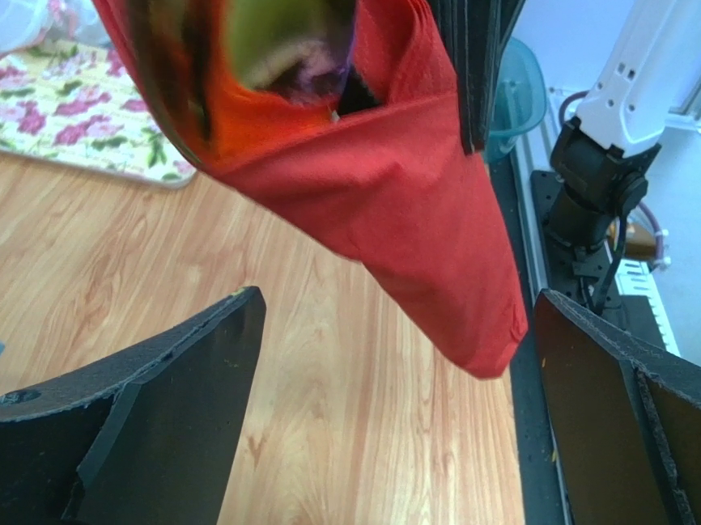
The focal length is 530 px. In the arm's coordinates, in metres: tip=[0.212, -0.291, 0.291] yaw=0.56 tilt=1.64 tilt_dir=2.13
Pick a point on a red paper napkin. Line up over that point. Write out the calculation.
Red paper napkin: at (410, 210)
Where the gripper would land: (398, 306)
Gap right in the image ~ -0.001 m
Gap up in the image ~ -0.005 m (measured in the arm's xy plane; from this camera angle, the point appears above the landing spot)
Image right, in the arm's axes = (cos(yaw), sin(yaw)) = (cos(0.56), sin(0.56)) = (0.847, 0.531)
Image up, in the arm's axes = (-sin(yaw), cos(yaw)) = (-0.531, 0.847)
Move = gap right * image right + gap up * image up = -0.001 * (0.847, 0.531) + (-0.005) * (-0.531, 0.847) = (0.002, -0.005) m
New position = tip + move = (0.212, -0.291) + (0.002, -0.005) = (0.214, -0.296) m
Length of the move = sqrt(0.002**2 + (-0.005)**2) = 0.005 m
Already lined up (within 0.02 m)? 0.005 < 0.02, so yes
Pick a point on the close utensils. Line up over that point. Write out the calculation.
Close utensils: at (277, 4)
Where the gripper would land: (398, 306)
Gap right in the image ~ -0.026 m
Gap up in the image ~ -0.011 m (measured in the arm's xy plane; from this camera angle, the point appears above the landing spot)
Image right, in the arm's axes = (cos(yaw), sin(yaw)) = (cos(0.56), sin(0.56)) = (0.847, 0.531)
Image up, in the arm's axes = (-sin(yaw), cos(yaw)) = (-0.531, 0.847)
Move = gap right * image right + gap up * image up = -0.026 * (0.847, 0.531) + (-0.011) * (-0.531, 0.847) = (-0.016, -0.023) m
New position = tip + move = (0.212, -0.291) + (-0.016, -0.023) = (0.196, -0.314) m
Length of the move = sqrt((-0.016)**2 + (-0.023)**2) = 0.028 m
Already lined up (within 0.02 m)? 0.028 >= 0.02, so no
